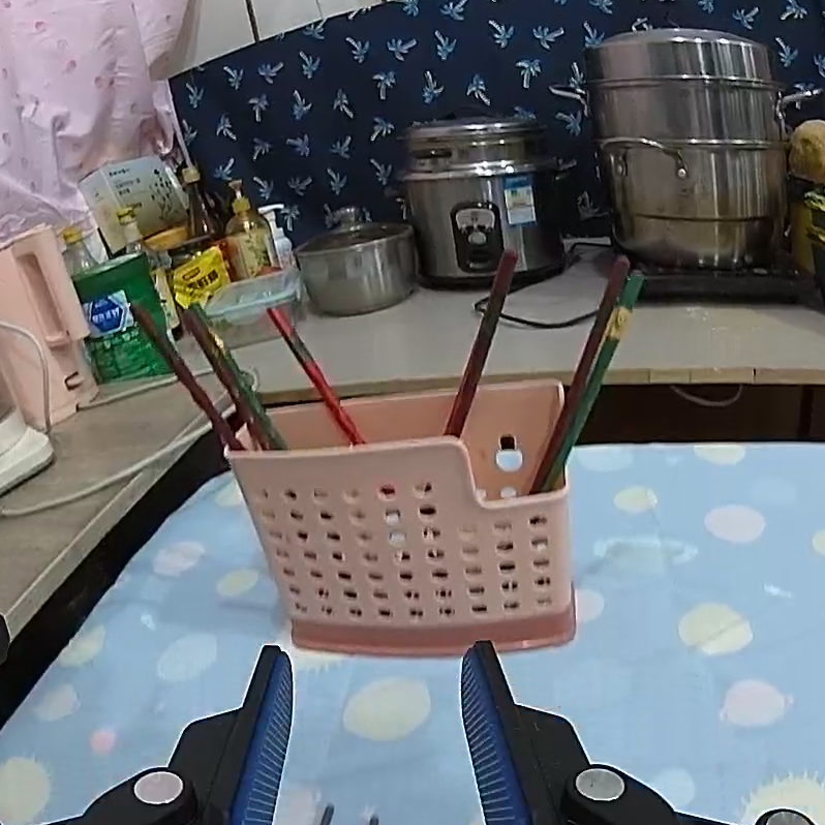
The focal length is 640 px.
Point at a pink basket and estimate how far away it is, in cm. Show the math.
Location: (415, 543)
Edge pixels: (260, 536), (568, 512)
Apparent size = sqrt((568 - 260)^2 + (536 - 512)^2) = 309 px
Real size ≈ 17.7 cm
Distance = focal length * real size / apparent size = 640 * 17.7 / 309 = 36.7 cm
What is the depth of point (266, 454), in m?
0.338
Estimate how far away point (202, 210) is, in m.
1.076
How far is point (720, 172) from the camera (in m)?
0.627
